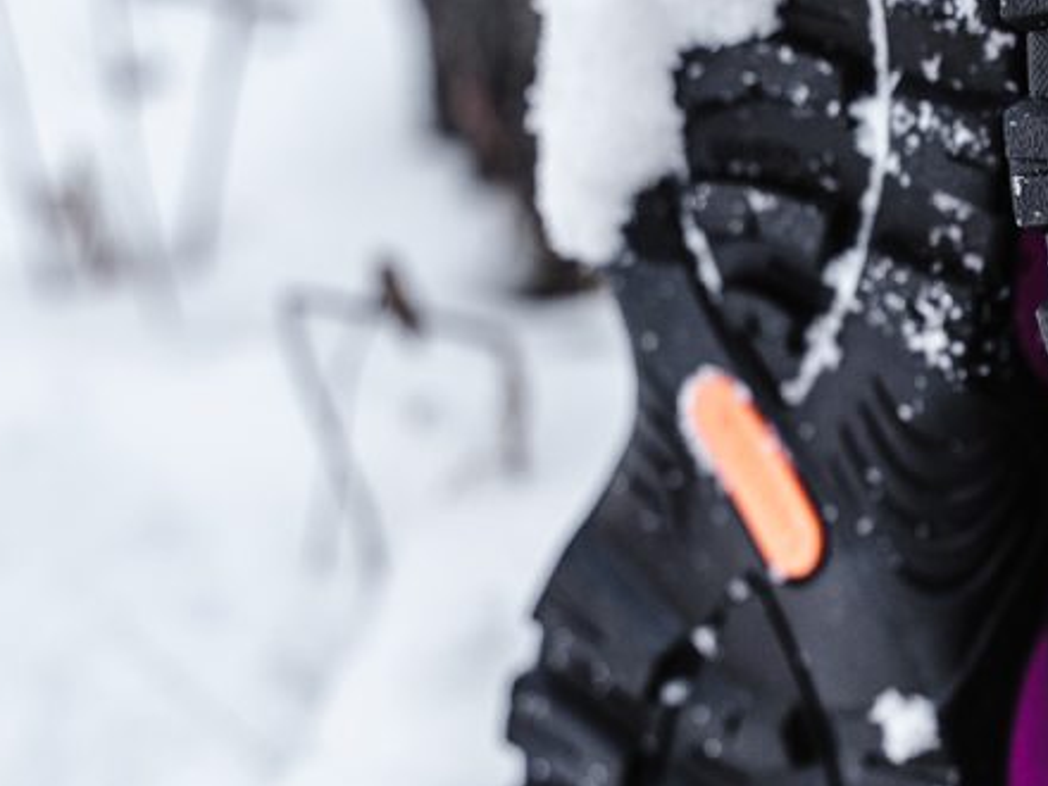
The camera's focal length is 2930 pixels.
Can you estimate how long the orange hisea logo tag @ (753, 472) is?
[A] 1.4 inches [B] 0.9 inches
[A]
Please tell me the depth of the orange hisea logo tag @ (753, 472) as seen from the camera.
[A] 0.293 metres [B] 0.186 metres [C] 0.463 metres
[C]
